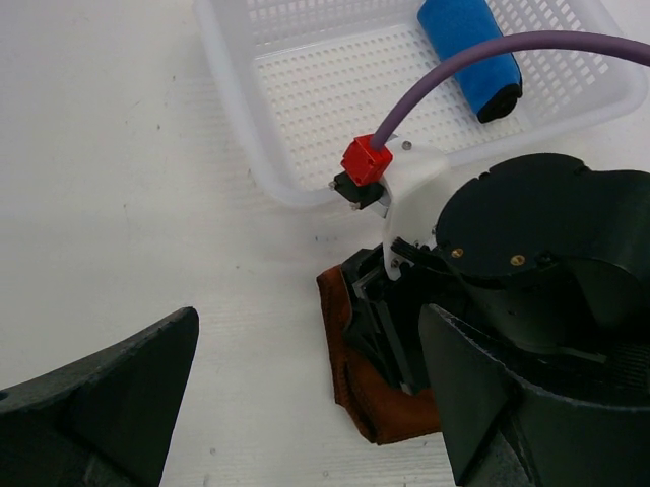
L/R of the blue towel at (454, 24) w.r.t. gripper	Right.
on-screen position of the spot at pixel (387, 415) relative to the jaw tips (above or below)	Below.
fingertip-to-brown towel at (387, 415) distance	211 millimetres.
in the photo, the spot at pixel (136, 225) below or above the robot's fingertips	Above.
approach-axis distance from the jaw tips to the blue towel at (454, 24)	375 millimetres.
